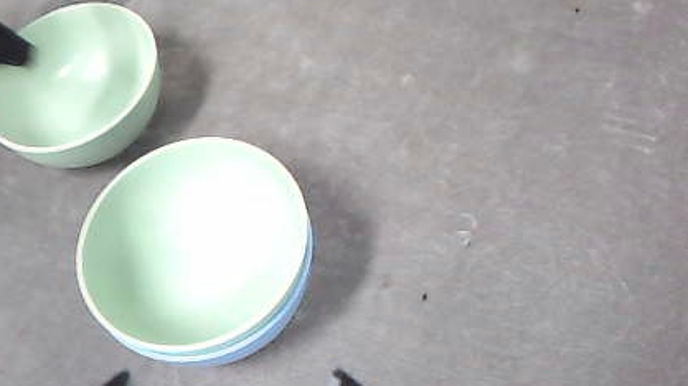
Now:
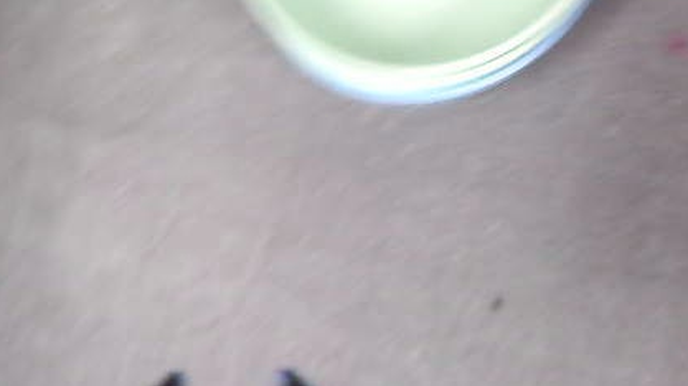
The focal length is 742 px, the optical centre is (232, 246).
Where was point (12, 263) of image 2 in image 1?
out of view
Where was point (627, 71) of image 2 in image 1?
out of view
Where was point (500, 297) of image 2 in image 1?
out of view
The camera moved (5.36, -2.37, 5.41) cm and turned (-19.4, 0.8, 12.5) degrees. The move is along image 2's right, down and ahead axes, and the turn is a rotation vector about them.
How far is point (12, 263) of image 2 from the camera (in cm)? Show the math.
Same point in image 1: out of view, so can't triangulate
Depth by eye: about 40.5 cm
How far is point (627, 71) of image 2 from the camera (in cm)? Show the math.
Same point in image 1: out of view, so can't triangulate
Depth by eye: about 32.1 cm
